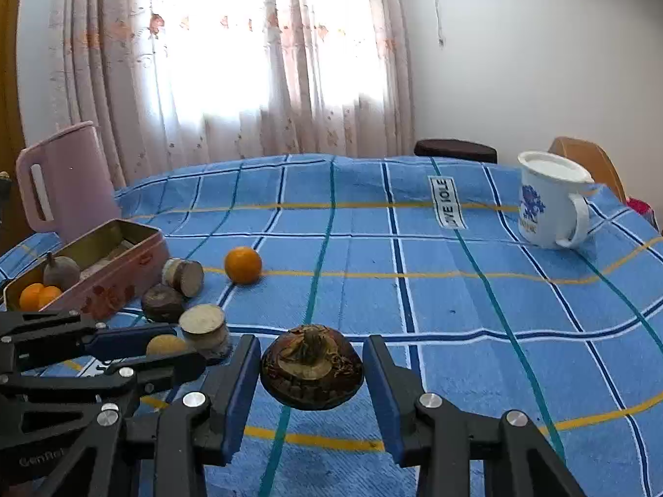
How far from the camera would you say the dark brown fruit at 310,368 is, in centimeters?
10.9 centimeters
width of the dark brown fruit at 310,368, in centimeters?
3.8 centimeters
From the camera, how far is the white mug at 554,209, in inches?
9.6 inches
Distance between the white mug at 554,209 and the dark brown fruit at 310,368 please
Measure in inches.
12.5 inches
